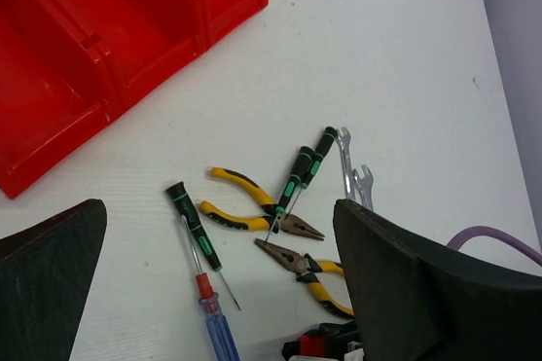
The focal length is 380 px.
The answer for where the red divided tray located at (52, 25) is vertically in the image relative to the blue screwdriver located at (227, 354) is up.
The side of the image the green-handled screwdriver located at (177, 193) must move toward to reach the red divided tray located at (52, 25) is the left.
Moving the blue screwdriver located at (227, 354) over to the red divided tray located at (52, 25) requires a horizontal shift in the frame to the left.
